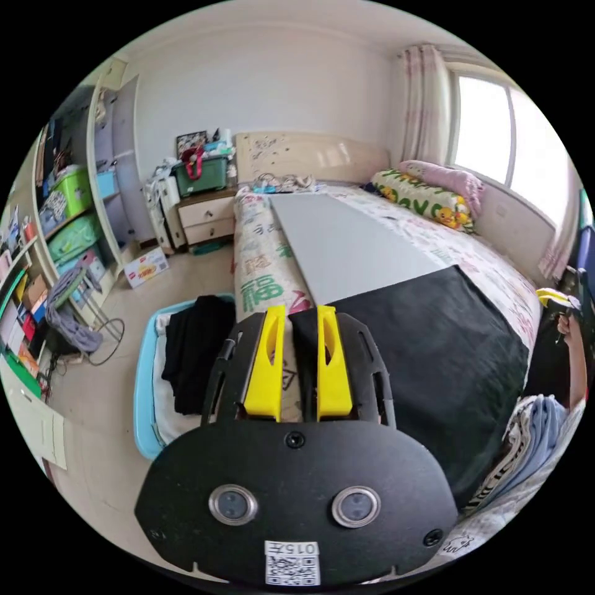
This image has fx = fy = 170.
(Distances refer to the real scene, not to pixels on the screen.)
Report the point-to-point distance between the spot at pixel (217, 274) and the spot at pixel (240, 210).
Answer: 25 inches or so.
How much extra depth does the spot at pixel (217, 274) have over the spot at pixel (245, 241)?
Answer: It's 31 inches deeper.
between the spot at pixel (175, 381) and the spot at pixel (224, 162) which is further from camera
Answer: The spot at pixel (224, 162) is more distant.
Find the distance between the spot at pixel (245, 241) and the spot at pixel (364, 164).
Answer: roughly 104 inches
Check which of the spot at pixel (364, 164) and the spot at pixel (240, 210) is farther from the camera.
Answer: It's the spot at pixel (364, 164).
